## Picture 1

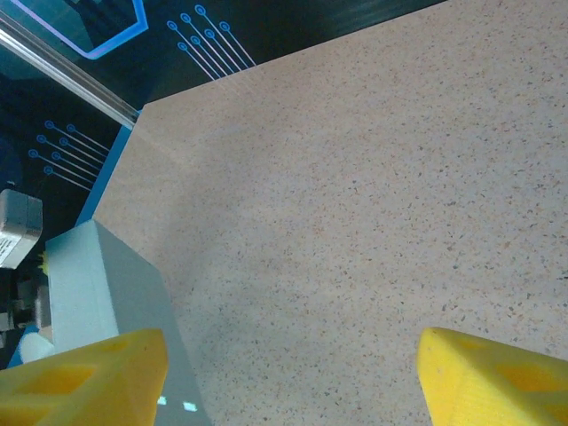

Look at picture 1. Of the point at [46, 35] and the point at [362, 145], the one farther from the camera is the point at [46, 35].
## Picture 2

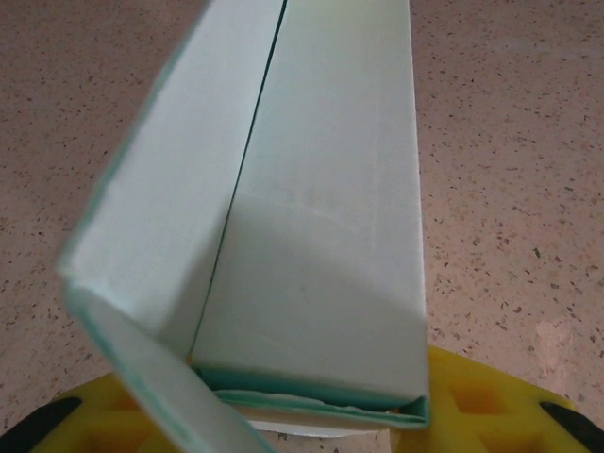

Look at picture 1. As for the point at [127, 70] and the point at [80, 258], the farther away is the point at [127, 70].
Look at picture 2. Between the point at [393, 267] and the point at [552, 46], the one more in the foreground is the point at [393, 267].
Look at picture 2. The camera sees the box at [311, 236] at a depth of 74 mm.
